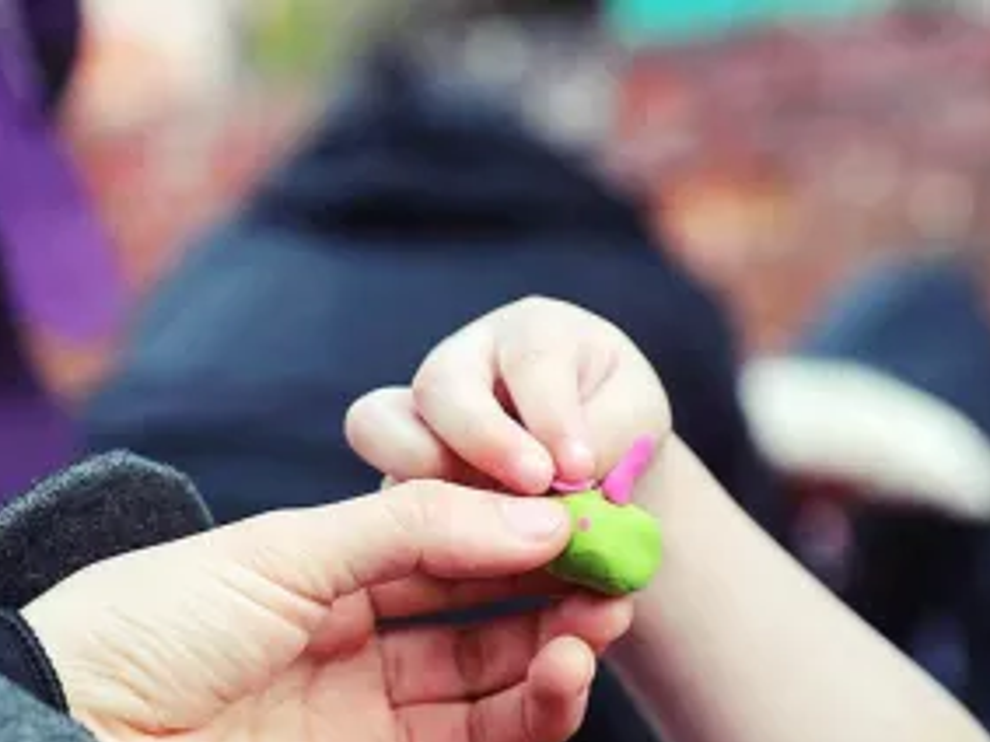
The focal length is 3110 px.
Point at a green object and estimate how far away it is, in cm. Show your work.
Position in the image: (610, 547)
Edge pixels: (564, 502), (652, 575)
Size in pixels = sqrt((652 - 564)^2 + (575 - 502)^2) = 114 px
True size ≈ 2.8 cm
Depth = focal length * true size / size in pixels = 3110 * 2.8 / 114 = 76.4 cm
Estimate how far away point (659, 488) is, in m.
0.830
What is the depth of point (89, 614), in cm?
74.1
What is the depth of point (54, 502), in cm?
75.5
